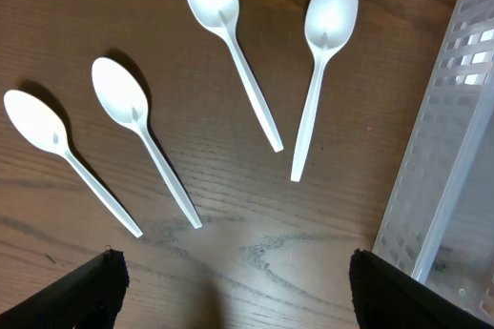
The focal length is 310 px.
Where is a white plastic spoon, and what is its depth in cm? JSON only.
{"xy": [37, 123], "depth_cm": 26.9}
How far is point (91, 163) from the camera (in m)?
0.284
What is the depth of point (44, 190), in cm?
29.3
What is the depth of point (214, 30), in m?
0.244
